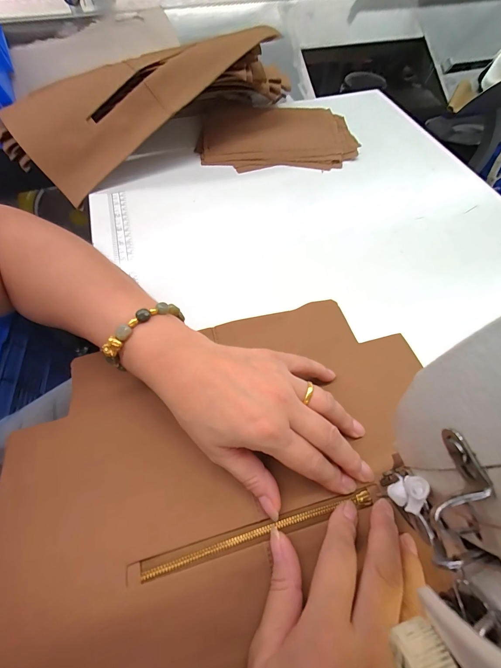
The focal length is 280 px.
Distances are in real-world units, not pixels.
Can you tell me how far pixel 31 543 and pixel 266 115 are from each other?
0.574m

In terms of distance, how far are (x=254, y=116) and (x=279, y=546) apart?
1.770 feet

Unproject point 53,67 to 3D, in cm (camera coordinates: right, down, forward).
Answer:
(-41.2, -55.7, 58.5)

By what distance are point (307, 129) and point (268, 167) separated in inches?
3.95

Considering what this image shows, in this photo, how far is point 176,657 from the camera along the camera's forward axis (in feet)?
0.551

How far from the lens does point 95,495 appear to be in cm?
20.9

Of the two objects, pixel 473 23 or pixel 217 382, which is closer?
pixel 217 382

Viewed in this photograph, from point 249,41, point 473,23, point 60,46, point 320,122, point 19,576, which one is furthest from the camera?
point 473,23

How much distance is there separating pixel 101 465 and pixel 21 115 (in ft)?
1.519

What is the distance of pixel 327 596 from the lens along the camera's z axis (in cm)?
14.7

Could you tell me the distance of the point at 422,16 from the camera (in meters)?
0.736

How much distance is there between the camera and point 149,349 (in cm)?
20.6

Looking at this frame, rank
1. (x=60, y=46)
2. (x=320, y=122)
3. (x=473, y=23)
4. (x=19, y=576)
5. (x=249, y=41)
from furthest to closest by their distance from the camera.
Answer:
(x=473, y=23), (x=60, y=46), (x=320, y=122), (x=249, y=41), (x=19, y=576)

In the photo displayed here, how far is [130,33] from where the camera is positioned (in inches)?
23.70

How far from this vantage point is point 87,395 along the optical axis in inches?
9.66

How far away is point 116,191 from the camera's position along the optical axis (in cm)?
38.0

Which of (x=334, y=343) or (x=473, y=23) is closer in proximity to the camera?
(x=334, y=343)

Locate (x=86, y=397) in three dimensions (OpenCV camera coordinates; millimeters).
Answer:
(-144, 55, 245)

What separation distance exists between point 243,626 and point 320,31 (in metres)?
1.090

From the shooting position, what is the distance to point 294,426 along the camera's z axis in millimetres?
190

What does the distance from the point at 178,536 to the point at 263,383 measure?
0.122 metres

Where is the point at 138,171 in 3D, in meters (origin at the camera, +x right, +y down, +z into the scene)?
(-0.162, -0.235, 0.406)

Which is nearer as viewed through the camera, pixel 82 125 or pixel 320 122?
pixel 82 125
